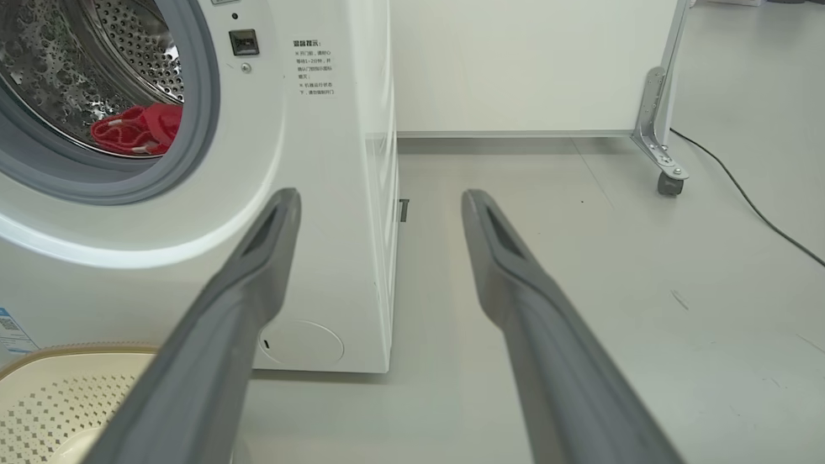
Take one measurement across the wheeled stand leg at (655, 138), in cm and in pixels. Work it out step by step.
Actual size ≈ 24.6 cm
Endpoints: (644, 87), (668, 195)
Size in the image = sqrt((668 - 644)^2 + (195 - 87)^2) = 111 px
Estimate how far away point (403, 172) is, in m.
1.03
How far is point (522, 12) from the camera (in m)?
0.83
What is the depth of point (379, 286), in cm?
45.5
